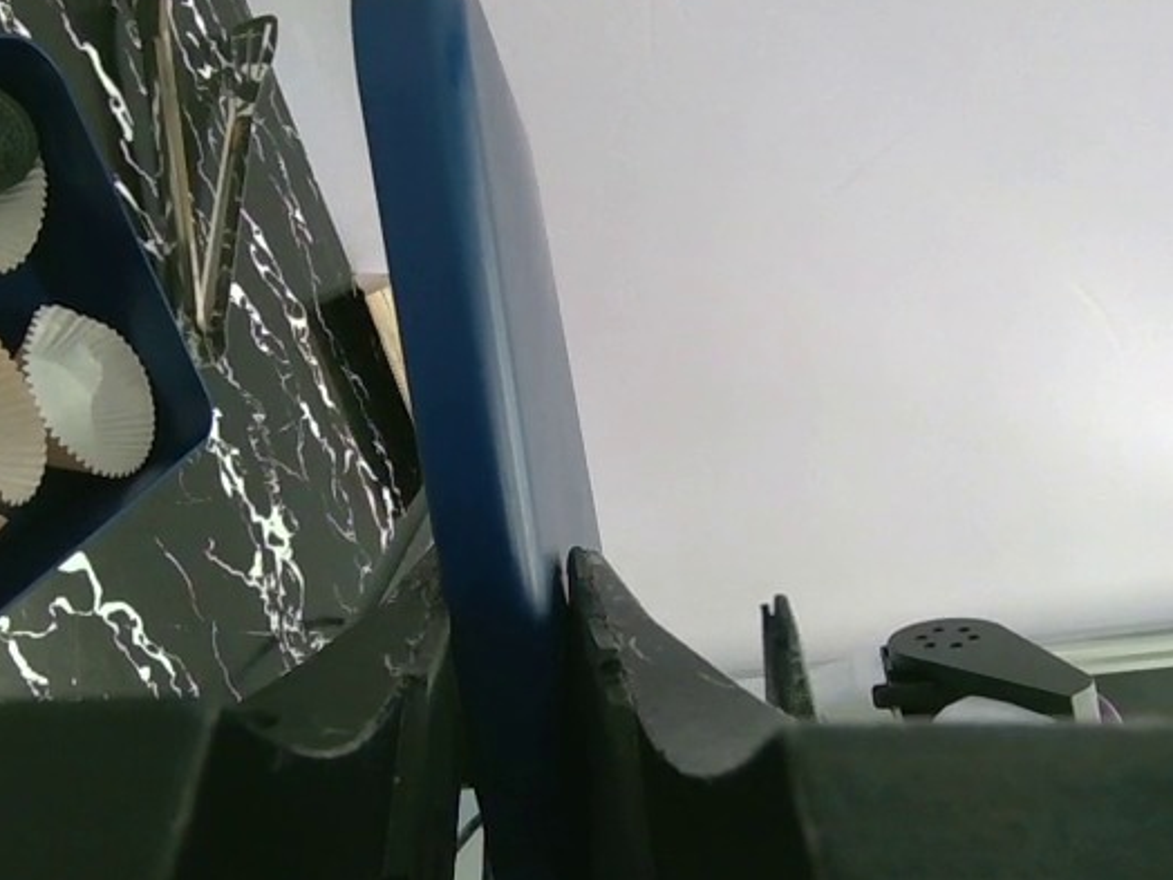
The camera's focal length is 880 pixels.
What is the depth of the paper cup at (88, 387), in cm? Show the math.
Physical size ≈ 7.8 cm
Edge pixels: (63, 307), (117, 476)
Size in the image = √((117 - 63)² + (476 - 307)²) = 177 px
Depth = focal length × physical size / size in the image = 880 × 7.8 / 177 = 38.8 cm
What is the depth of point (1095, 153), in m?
0.65
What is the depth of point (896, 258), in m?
0.70
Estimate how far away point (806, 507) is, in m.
0.82
